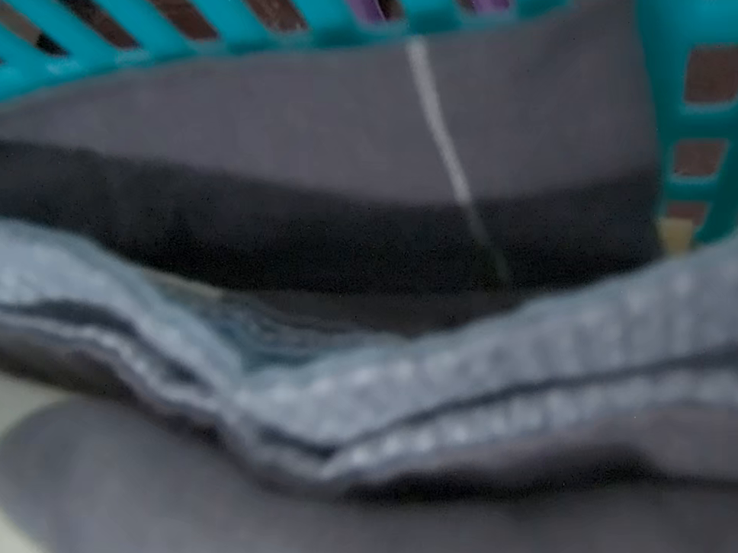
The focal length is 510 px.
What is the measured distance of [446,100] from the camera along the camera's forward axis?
3.09 inches

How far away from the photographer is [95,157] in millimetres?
108

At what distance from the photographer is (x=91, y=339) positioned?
3.41 inches

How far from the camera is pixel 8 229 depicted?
89 mm

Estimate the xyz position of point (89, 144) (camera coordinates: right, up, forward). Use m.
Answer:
(-0.046, 0.020, 0.108)

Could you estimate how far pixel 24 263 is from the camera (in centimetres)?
8.9

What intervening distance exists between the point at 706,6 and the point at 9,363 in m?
0.115

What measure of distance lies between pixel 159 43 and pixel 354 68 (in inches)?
1.36

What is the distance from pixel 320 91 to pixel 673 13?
2.03 inches

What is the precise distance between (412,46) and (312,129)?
0.020m

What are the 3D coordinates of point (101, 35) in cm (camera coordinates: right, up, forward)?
(-4.2, 3.7, 10.5)

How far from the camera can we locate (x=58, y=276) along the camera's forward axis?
0.087 m

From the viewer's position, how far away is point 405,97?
8.1cm

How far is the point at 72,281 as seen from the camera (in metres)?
0.087

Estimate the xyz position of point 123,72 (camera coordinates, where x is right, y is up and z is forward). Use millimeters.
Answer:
(-38, 31, 102)

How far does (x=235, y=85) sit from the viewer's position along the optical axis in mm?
92
